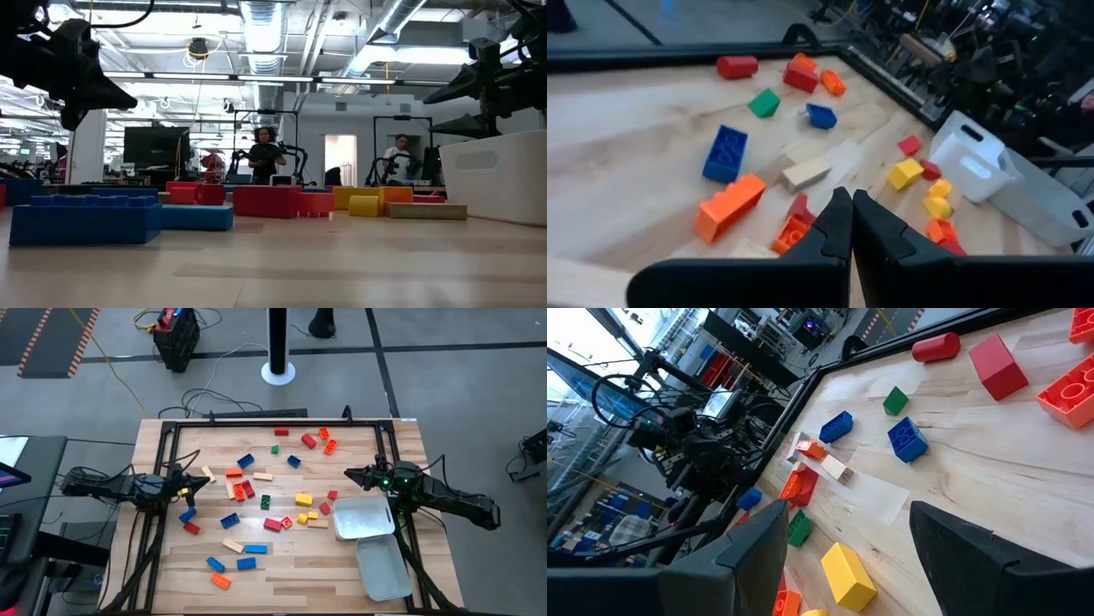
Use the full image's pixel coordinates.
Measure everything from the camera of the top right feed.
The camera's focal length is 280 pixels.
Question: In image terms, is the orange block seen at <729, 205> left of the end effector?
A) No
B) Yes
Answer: B)

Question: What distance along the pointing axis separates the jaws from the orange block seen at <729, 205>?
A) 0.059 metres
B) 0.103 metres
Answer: B)

